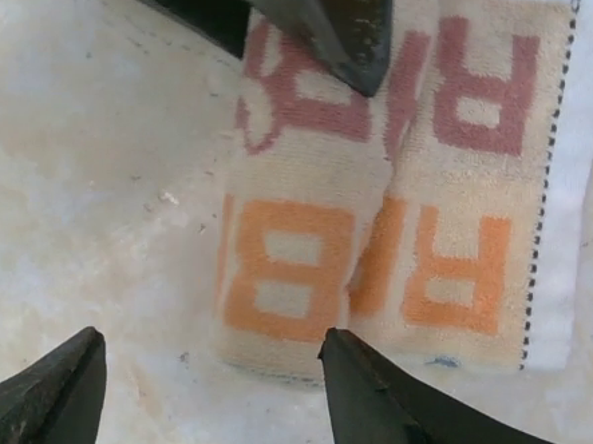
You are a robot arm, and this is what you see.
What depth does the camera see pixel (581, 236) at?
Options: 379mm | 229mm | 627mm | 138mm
229mm
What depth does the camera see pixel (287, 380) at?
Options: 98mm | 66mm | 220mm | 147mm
220mm
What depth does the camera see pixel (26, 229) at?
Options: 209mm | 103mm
209mm
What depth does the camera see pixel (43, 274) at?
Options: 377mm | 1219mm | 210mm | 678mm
210mm
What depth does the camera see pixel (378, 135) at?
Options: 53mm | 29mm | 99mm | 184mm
184mm
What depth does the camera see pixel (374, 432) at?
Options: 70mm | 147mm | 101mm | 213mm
101mm
